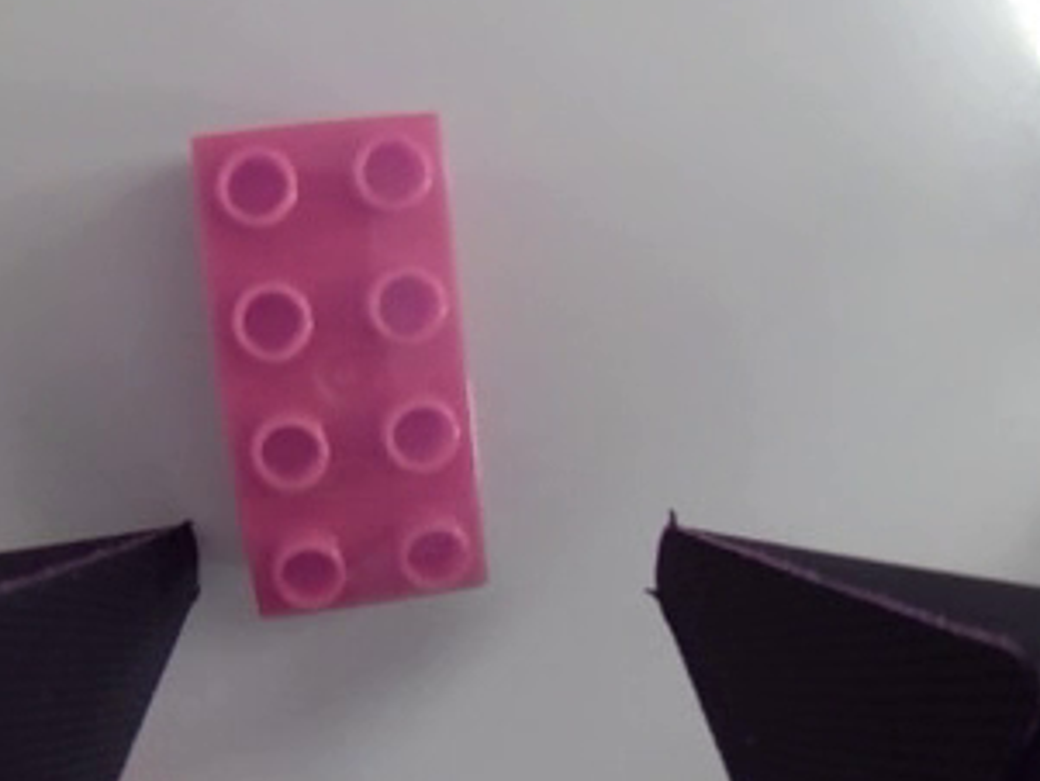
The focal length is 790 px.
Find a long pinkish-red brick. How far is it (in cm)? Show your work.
Location: (343, 357)
Edges: (312, 125), (369, 601)
Apparent size = sqrt((369 - 312)**2 + (601 - 125)**2) = 479 px
Actual size ~ 6.0 cm
Depth = focal length * actual size / apparent size = 790 * 6.0 / 479 = 9.9 cm
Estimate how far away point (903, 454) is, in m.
0.135
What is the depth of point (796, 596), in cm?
7.2
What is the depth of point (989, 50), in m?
0.130
